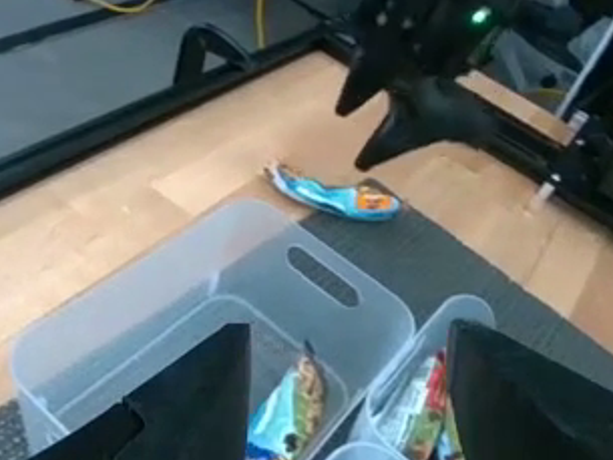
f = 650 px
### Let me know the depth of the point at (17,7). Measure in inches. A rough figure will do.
Around 86 inches

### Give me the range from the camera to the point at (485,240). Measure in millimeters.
Around 613 millimeters

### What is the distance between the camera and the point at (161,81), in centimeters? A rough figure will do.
Around 212 centimeters

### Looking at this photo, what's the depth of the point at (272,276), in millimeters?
Around 469 millimeters

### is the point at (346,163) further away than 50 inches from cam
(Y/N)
N

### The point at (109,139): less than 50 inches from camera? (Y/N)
Y

